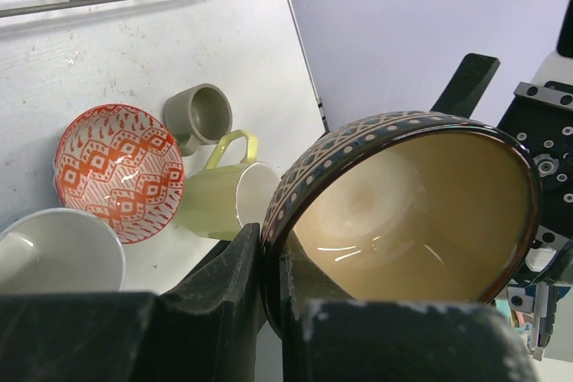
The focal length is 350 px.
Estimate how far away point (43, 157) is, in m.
0.292
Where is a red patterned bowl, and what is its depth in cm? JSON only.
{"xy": [118, 165], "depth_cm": 33.8}
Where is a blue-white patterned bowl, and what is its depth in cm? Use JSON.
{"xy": [488, 191], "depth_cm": 14.2}
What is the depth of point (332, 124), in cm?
80.3
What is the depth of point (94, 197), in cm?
31.8
